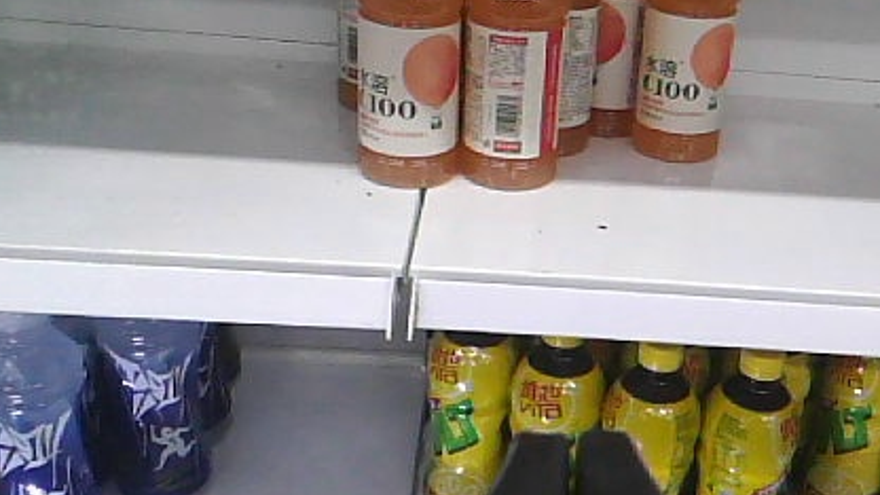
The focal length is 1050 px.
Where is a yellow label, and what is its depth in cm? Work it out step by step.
Position in the image: (747, 445)
Edges: (701, 473), (778, 489)
Span in pixels = sqrt((778 - 701)^2 + (489 - 473)^2) = 79 px
Real span: about 5.3 cm
Depth = focal length * real span / span in pixels = 1050 * 5.3 / 79 = 70.4 cm
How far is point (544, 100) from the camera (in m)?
0.655
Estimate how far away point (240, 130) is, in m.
0.720
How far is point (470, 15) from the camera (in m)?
0.630
